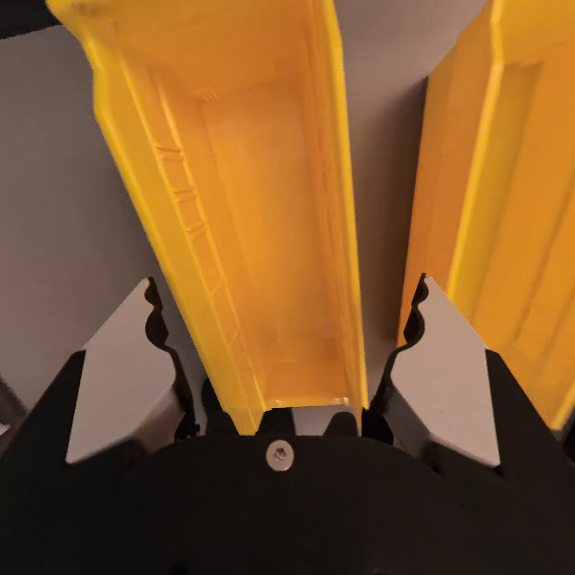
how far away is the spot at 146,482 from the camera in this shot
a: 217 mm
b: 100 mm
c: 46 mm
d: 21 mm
c

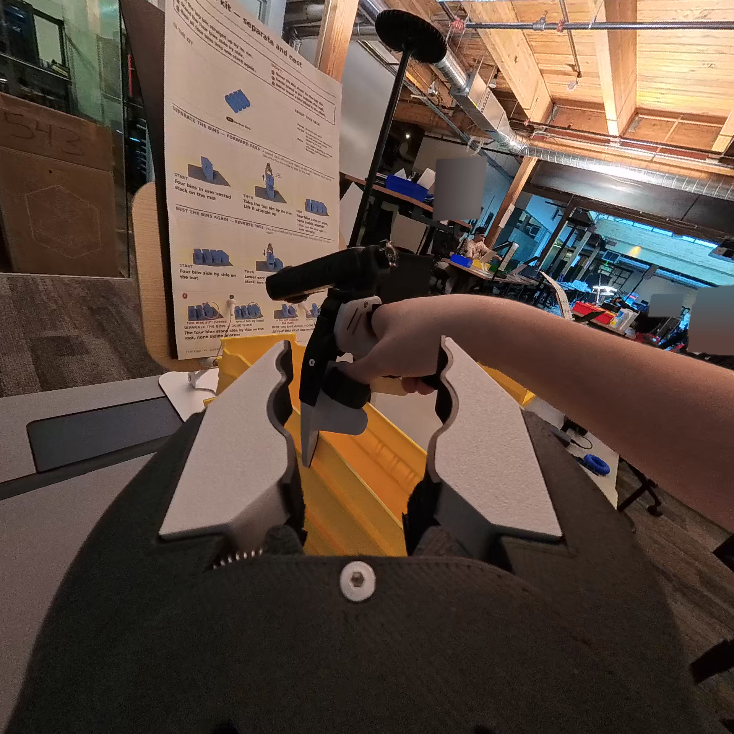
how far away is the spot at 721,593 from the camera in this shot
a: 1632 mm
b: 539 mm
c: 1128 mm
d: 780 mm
a

